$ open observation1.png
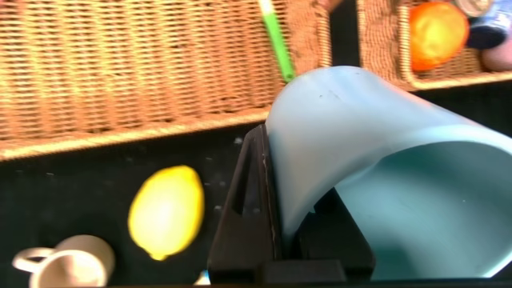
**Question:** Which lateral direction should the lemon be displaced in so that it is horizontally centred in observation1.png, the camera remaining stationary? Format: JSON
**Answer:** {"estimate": "right"}

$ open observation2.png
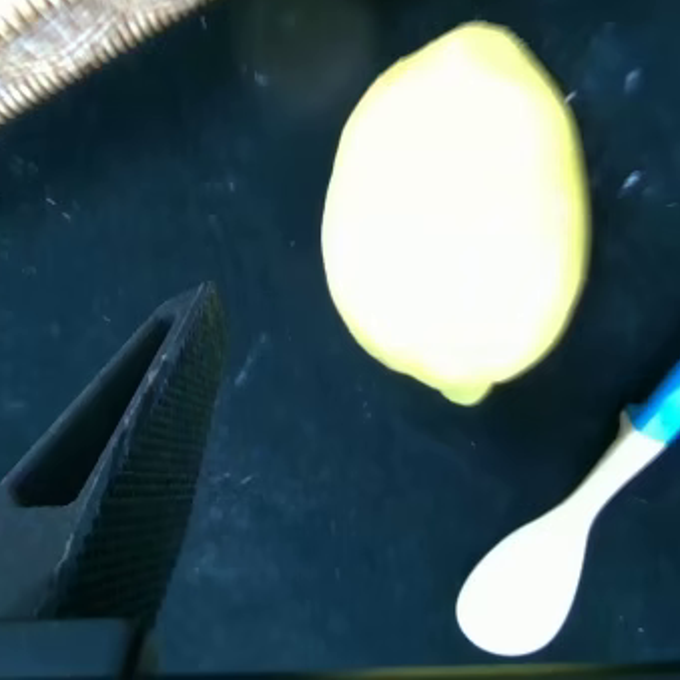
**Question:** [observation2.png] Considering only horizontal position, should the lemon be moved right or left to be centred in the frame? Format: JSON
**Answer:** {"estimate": "left"}

